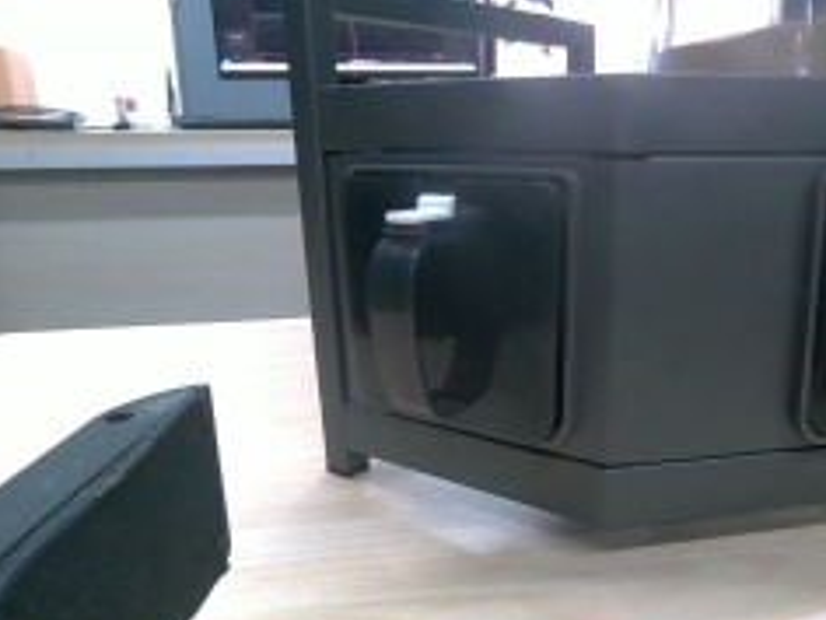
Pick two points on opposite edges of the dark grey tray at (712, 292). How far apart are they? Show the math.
Real size ~ 14.7 cm
Edge pixels: (734, 514), (752, 77)
Size in the image = sqrt((752 - 734)**2 + (514 - 77)**2) = 437 px
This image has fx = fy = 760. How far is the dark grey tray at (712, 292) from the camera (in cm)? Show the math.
Distance = focal length * real size / size in the image = 760 * 14.7 / 437 = 25.6 cm
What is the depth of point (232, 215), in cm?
150.9
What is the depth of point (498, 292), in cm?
26.4
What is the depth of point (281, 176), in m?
1.51
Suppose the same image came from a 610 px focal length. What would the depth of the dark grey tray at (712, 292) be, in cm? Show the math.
Distance = focal length * real size / size in the image = 610 * 14.7 / 437 = 20.5 cm
